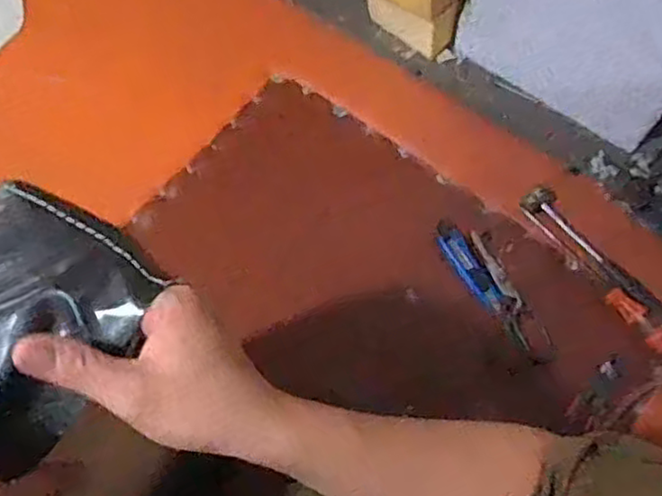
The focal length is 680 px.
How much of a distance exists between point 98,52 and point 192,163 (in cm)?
27.4

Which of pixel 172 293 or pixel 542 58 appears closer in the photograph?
pixel 172 293

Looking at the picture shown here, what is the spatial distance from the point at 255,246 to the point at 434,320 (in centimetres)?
28.9

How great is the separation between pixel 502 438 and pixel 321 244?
2.051 ft

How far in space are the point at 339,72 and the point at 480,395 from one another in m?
0.53

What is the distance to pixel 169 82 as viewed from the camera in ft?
3.59

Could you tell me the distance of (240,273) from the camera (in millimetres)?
1024

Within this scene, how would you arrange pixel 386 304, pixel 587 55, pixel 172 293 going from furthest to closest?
pixel 386 304, pixel 587 55, pixel 172 293

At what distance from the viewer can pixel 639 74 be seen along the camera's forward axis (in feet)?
2.90

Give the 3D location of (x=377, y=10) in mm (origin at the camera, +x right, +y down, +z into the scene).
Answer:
(70, -353, 1016)

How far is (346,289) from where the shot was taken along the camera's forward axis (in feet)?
3.36

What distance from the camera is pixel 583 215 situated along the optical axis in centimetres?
98.5

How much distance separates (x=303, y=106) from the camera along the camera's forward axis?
39.55 inches

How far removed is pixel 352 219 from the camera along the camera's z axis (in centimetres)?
101.2

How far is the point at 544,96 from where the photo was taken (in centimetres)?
101.2

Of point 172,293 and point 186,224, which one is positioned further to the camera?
point 186,224

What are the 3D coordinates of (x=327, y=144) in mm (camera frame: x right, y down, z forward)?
(-5, -152, 1001)

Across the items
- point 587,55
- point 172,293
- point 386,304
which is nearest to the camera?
point 172,293

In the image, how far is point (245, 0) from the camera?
43.22 inches

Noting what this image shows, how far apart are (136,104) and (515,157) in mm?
596

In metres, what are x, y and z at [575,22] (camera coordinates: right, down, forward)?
(0.319, -0.296, 0.890)

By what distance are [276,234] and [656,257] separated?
1.771 feet
